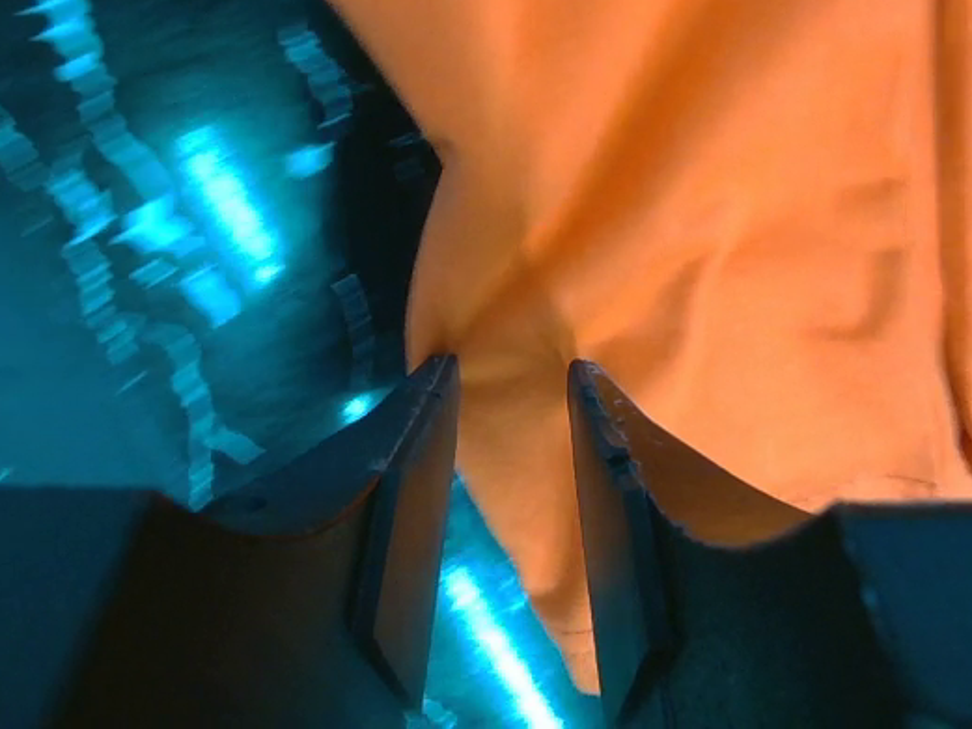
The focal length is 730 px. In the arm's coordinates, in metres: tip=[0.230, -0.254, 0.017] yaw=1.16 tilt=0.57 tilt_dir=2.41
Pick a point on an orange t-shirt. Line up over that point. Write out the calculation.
Orange t-shirt: at (763, 99)
Where the gripper would land: (506, 373)
Gap right in the picture ≈ 0.054 m
Gap up in the picture ≈ 0.055 m
Picture right, in the arm's axes = (cos(yaw), sin(yaw)) = (cos(1.16), sin(1.16)) = (0.399, 0.917)
Picture up, in the arm's axes = (-sin(yaw), cos(yaw)) = (-0.917, 0.399)
Move = gap right · picture right + gap up · picture up = 0.054 · (0.399, 0.917) + 0.055 · (-0.917, 0.399) = (-0.029, 0.071) m
Target = tip + move = (0.230, -0.254) + (-0.029, 0.071) = (0.201, -0.183) m
Length of the move = √((-0.029)² + 0.071²) = 0.077 m
Lined up to begin with (within 0.02 m)? 0.077 ≥ 0.02, so no
